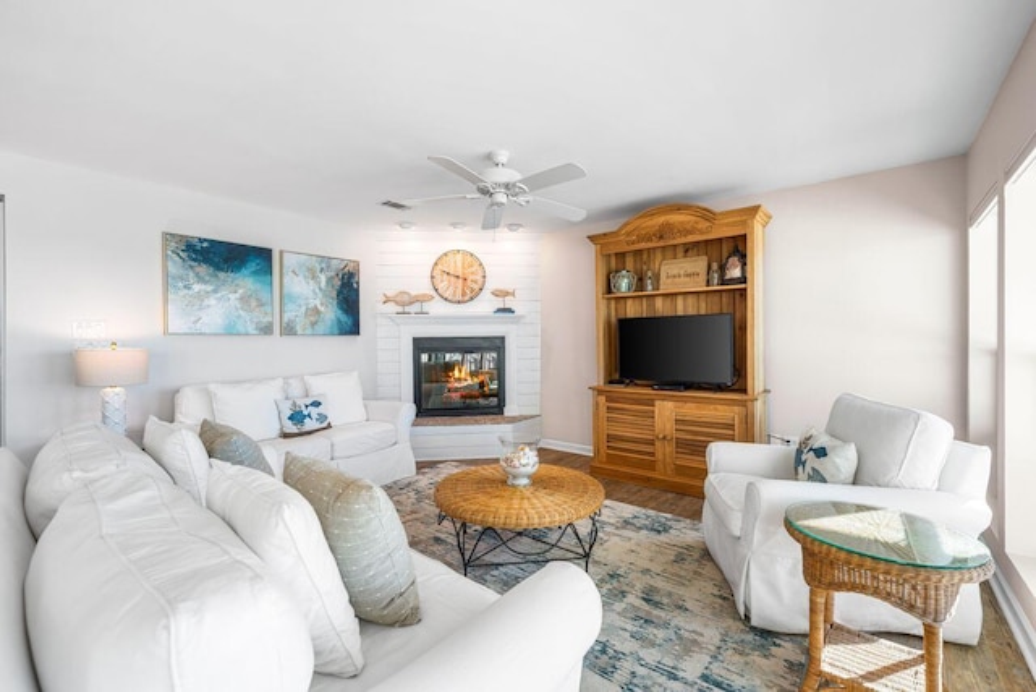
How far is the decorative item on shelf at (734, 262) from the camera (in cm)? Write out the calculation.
Opposite edges: (735, 244), (734, 284)
Physical size: about 32.4 cm
Size in the image = sqrt((735 - 734)^2 + (284 - 244)^2) = 40 px
Focal length: about 480 px
Distance = focal length * physical size / size in the image = 480 * 32.4 / 40 = 388.8 cm
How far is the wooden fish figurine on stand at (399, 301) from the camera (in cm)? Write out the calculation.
Opposite edges: (381, 302), (416, 302)
Physical size: about 38.0 cm
Size in the image = 416 - 381 = 35 px
Distance = focal length * physical size / size in the image = 480 * 38.0 / 35 = 521.1 cm
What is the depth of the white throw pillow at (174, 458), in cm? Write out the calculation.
Opposite edges: (146, 420), (207, 485)
Physical size: about 30.8 cm
Size in the image = sqrt((207 - 146)^2 + (485 - 420)^2) = 89 px
Distance = focal length * physical size / size in the image = 480 * 30.8 / 89 = 166.1 cm
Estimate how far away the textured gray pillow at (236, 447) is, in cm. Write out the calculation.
Opposite edges: (201, 422), (274, 474)
Physical size: about 35.5 cm
Size in the image = sqrt((274 - 201)^2 + (474 - 422)^2) = 90 px
Distance = focal length * physical size / size in the image = 480 * 35.5 / 90 = 189.3 cm
